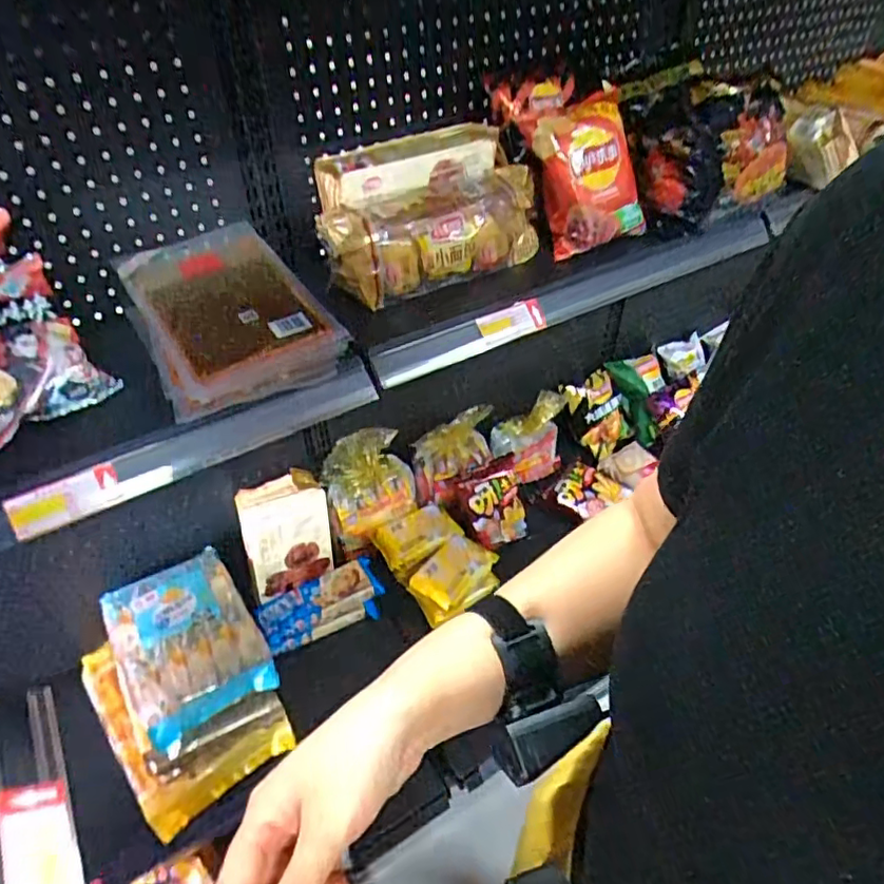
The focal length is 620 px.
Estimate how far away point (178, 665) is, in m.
0.915
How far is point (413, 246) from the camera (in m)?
0.756
